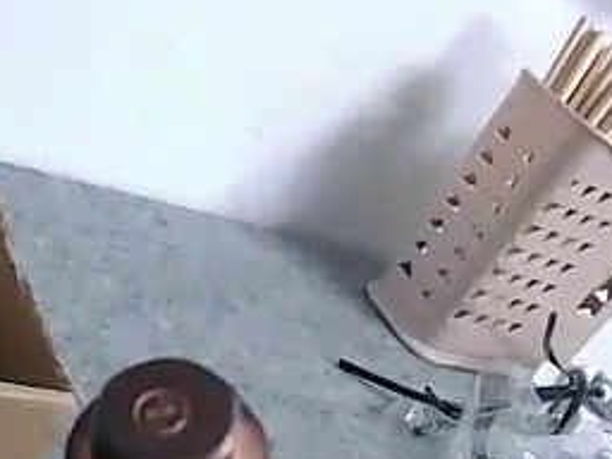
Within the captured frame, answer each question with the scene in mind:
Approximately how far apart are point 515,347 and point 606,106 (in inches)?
5.87

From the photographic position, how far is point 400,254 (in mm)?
655

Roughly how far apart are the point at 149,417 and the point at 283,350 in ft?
1.40

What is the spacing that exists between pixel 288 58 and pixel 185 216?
103mm

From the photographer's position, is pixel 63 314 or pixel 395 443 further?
pixel 395 443

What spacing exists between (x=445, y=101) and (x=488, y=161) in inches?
3.05

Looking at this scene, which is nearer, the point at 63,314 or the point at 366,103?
the point at 63,314

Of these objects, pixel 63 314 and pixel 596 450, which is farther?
pixel 596 450

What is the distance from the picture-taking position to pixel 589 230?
624 mm

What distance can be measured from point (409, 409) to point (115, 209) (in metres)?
0.19

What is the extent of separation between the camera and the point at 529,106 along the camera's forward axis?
60.5cm

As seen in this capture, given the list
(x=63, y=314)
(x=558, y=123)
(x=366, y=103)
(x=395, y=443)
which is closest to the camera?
(x=63, y=314)

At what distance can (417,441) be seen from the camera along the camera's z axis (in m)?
0.53

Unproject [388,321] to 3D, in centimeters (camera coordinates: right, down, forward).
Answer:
(4.9, 5.5, 64.6)

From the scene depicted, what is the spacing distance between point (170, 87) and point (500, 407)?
243 mm

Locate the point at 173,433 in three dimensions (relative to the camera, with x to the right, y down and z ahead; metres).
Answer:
(-0.014, 0.021, 0.110)

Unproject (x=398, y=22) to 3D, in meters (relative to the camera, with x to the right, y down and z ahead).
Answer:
(0.051, -0.115, 0.627)

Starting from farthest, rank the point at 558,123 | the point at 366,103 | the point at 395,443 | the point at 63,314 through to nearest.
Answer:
the point at 366,103
the point at 558,123
the point at 395,443
the point at 63,314

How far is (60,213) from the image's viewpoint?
529 mm

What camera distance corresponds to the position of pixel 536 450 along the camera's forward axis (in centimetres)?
53.7

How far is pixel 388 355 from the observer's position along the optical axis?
60.6 cm

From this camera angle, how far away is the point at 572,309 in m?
0.67

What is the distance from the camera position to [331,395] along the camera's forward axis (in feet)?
1.72
